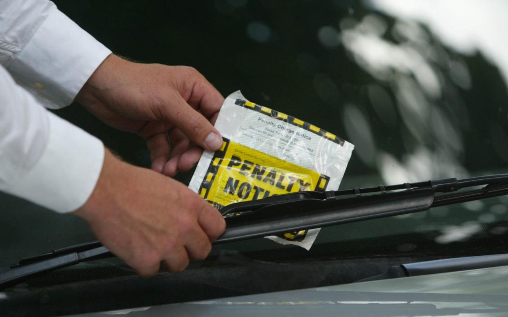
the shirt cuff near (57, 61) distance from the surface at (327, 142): 11 in
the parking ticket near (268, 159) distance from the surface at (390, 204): 5 in
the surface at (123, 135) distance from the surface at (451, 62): 13 in
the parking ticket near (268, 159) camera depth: 29 in
